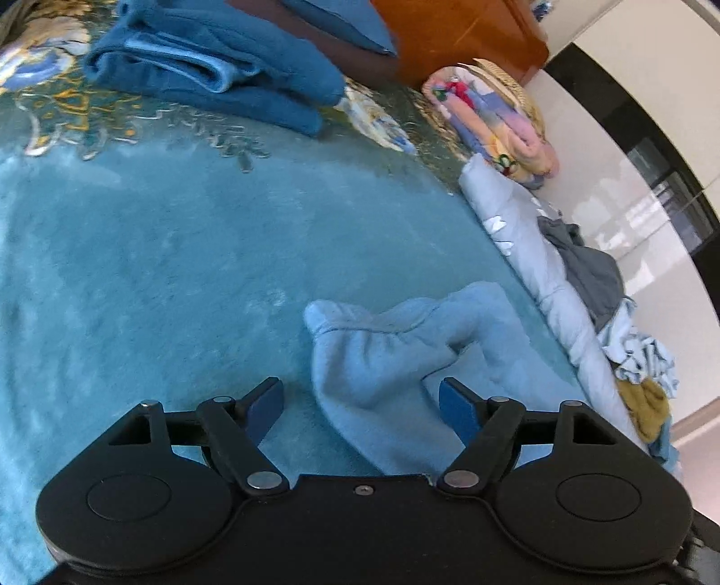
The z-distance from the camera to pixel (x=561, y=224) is 60.0 cm.
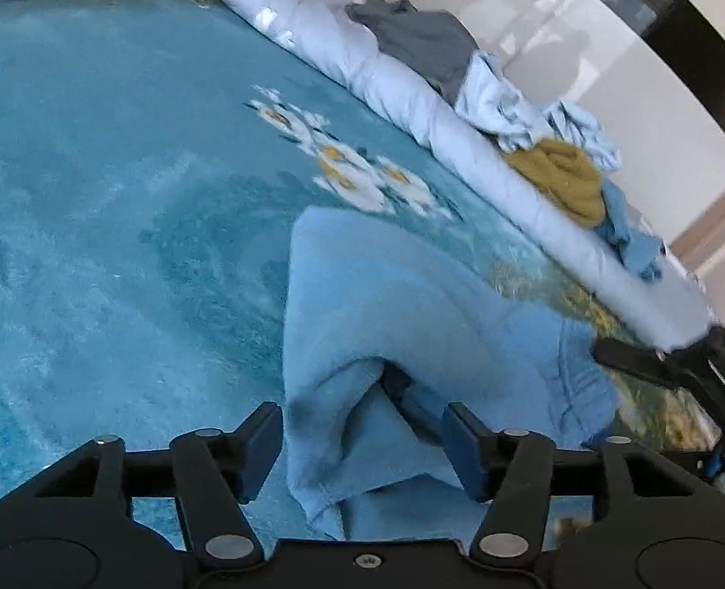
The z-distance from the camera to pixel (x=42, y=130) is 22.1 cm.
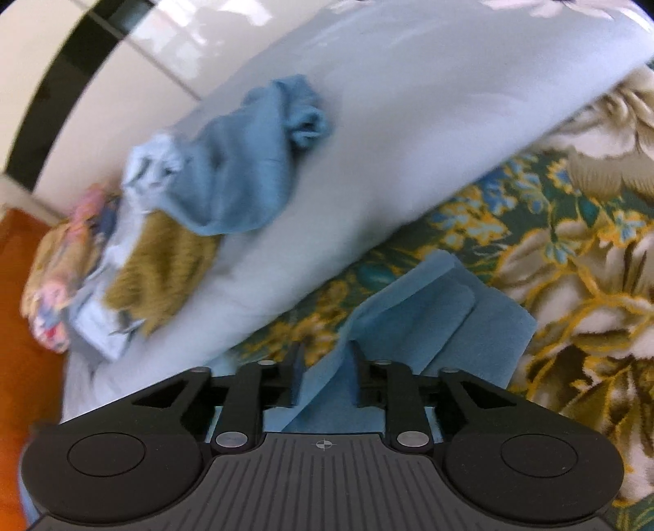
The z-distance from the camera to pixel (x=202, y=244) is 29.0 cm.
